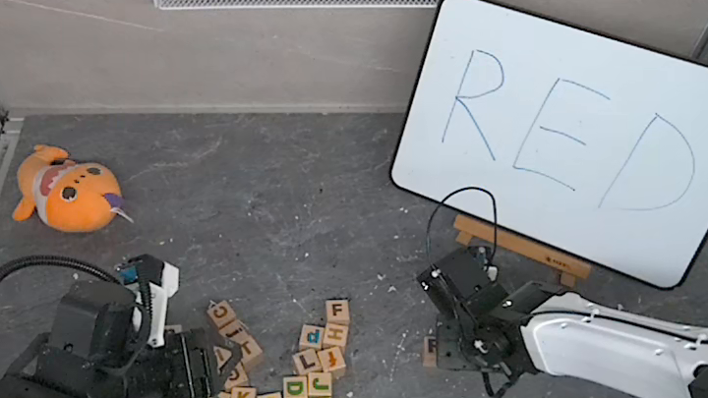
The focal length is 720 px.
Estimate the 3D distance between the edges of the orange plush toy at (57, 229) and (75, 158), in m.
0.11
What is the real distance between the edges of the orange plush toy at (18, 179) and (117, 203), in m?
0.16
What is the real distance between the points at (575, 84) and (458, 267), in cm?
33.2
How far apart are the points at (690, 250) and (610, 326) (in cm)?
41.6
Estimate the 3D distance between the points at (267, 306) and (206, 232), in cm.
15.8
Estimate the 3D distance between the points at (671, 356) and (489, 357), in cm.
19.3
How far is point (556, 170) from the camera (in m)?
0.95
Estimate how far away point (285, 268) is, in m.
1.04
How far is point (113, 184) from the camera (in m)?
1.06
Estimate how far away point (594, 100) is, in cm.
91.3
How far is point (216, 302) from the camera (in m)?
0.98
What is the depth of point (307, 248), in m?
1.06
